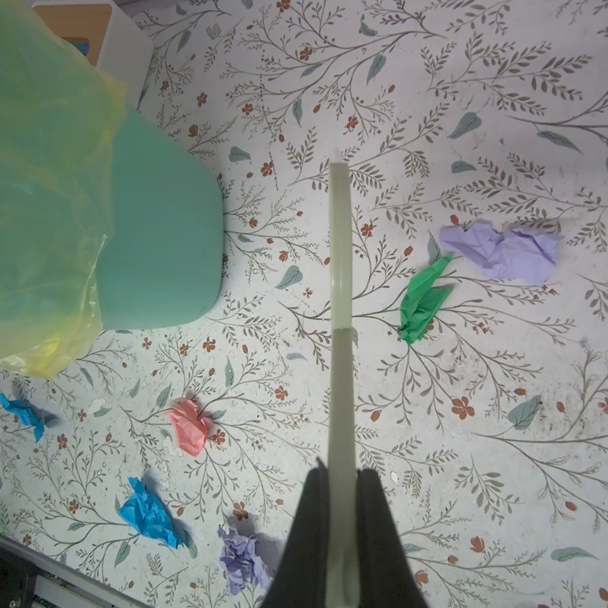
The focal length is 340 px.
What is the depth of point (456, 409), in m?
0.303
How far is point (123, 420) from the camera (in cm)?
41.9
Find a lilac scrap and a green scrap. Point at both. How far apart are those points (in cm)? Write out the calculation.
Lilac scrap: at (518, 254), depth: about 28.6 cm
Green scrap: at (424, 298), depth: about 31.5 cm
Gap across the image: about 8.0 cm
Depth gap = 31.5 - 28.6 = 2.9 cm
Total distance = sqrt(gap across the image^2 + depth gap^2) = sqrt(8.0^2 + 2.9^2) = 8.5 cm
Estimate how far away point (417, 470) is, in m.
0.308
